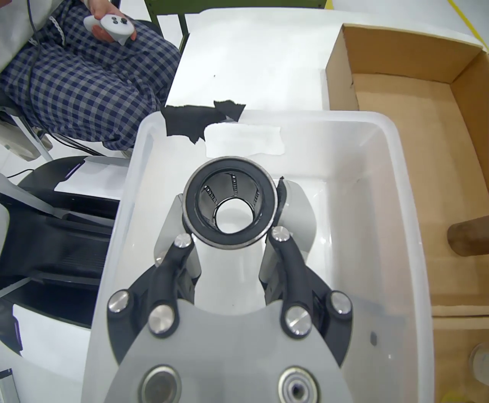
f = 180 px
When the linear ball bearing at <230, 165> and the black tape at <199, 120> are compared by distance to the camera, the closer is the linear ball bearing.
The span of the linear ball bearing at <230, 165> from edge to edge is 5.3 centimeters.
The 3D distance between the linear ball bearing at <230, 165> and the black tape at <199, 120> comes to 6.0 centimeters.
